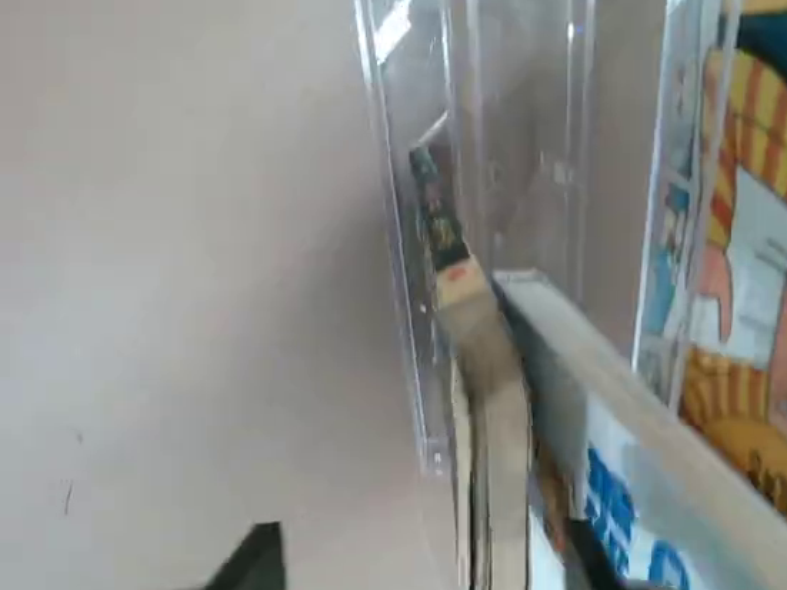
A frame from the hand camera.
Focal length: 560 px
Operator question: how far should I jog the arm left/right and up/down to center on the book at (484, 422)?
Right: 1.6 centimeters, then up: 3.2 centimeters
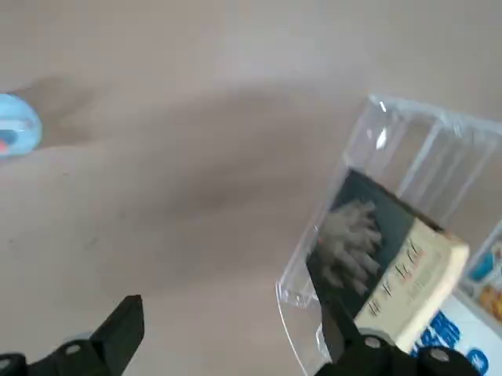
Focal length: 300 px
Operator question: how far should I jog the arm left/right and up/down to center on the long three-layer storage rack at (416, 140)?
Right: 22.6 centimeters, then up: 9.0 centimeters
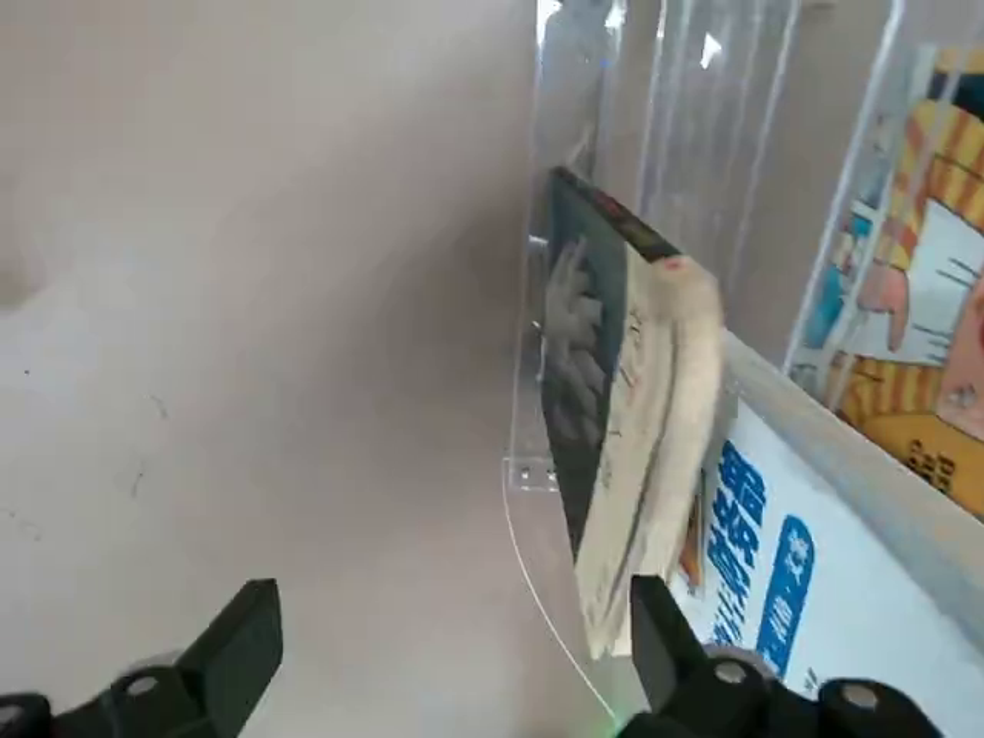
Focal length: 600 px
Operator question: how far should I jog the arm left/right and up/down to center on the book at (605, 402)?
Right: 5.5 centimeters, then up: 3.0 centimeters
